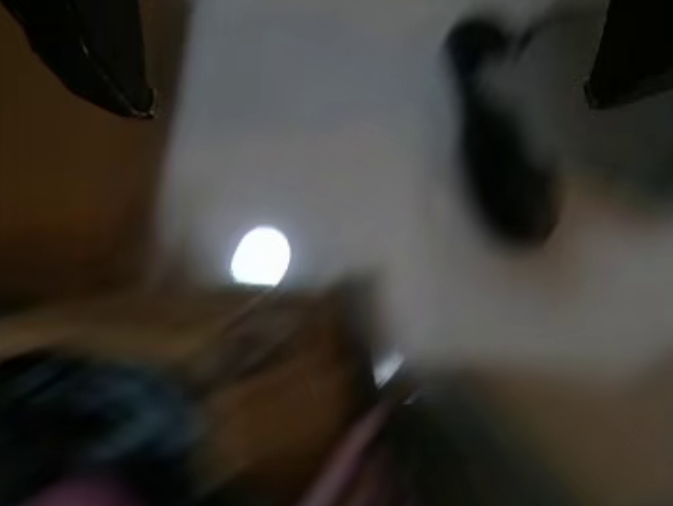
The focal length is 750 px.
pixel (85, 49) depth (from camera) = 8.6 cm.
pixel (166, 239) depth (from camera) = 54.5 cm.
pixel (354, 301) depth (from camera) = 52.5 cm.
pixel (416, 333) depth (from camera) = 51.6 cm.
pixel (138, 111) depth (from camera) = 10.6 cm.
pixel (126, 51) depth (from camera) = 9.8 cm.
